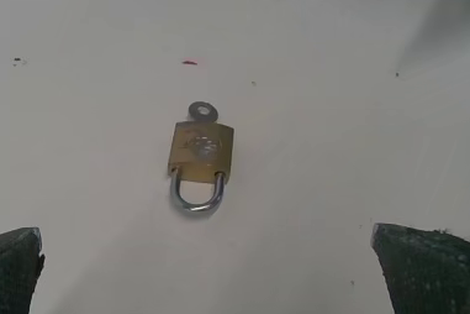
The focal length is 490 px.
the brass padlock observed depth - 17.4 cm
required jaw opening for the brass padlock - 2.2 cm
